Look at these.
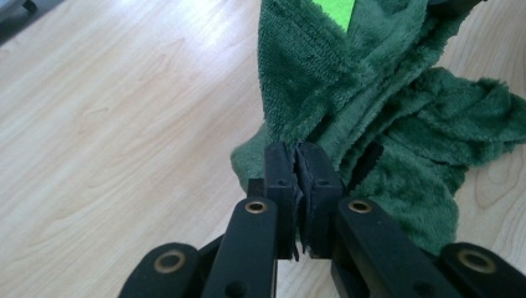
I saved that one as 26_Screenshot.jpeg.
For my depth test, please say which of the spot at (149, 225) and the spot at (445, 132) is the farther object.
The spot at (149, 225).
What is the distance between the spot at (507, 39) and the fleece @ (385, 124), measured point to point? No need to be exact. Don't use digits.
One hundred forty-nine millimetres.
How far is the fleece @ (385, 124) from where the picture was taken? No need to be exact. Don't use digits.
One hundred sixty-five millimetres.
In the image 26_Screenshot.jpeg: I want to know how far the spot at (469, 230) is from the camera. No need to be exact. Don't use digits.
One hundred fifty-eight millimetres.
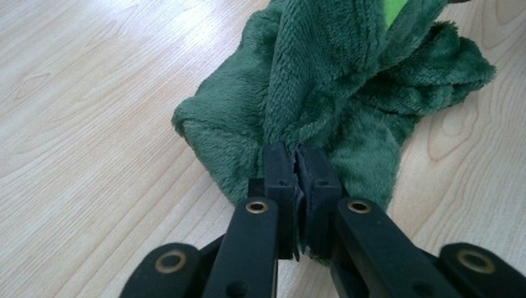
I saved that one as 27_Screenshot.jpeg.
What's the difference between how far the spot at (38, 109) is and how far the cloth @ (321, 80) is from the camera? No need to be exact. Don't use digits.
Ninety-six millimetres.
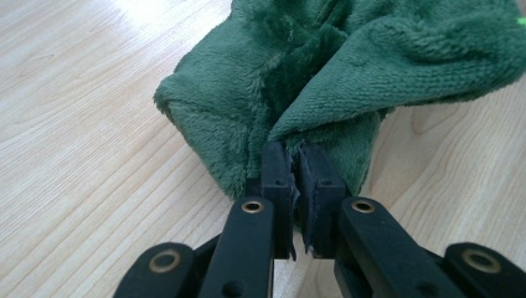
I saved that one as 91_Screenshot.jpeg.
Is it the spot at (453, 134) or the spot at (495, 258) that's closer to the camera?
The spot at (495, 258).
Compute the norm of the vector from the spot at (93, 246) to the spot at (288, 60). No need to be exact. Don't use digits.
One hundred thirty-six millimetres.
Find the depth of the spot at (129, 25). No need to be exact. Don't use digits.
Two hundred forty-two millimetres.
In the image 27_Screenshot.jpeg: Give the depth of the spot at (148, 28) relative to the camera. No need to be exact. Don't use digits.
Two hundred thirty-four millimetres.
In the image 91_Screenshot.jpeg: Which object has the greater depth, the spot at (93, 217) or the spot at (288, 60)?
The spot at (93, 217).
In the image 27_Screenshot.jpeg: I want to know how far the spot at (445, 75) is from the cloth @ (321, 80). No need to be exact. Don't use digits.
Sixty-four millimetres.
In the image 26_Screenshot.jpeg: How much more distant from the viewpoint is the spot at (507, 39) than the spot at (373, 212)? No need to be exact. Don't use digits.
One hundred forty-six millimetres.
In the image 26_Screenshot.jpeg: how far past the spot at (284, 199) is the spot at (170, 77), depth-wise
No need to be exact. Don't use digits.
One hundred sixty-eight millimetres.
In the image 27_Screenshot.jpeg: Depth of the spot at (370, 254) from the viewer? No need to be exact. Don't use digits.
Fifty-five millimetres.
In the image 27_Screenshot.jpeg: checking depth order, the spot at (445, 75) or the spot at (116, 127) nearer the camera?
The spot at (445, 75).
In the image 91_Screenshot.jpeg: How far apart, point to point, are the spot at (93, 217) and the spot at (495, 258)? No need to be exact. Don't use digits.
One hundred seventy-one millimetres.
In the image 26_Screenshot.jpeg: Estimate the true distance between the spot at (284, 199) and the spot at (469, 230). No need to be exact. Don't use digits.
One hundred forty-five millimetres.
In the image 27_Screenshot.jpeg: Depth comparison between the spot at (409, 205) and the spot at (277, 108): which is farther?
The spot at (409, 205).
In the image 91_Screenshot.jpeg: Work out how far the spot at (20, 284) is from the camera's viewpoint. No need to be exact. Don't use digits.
One hundred thirty-five millimetres.
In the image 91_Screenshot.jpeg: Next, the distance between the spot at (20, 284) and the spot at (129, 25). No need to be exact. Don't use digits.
Two hundred ten millimetres.
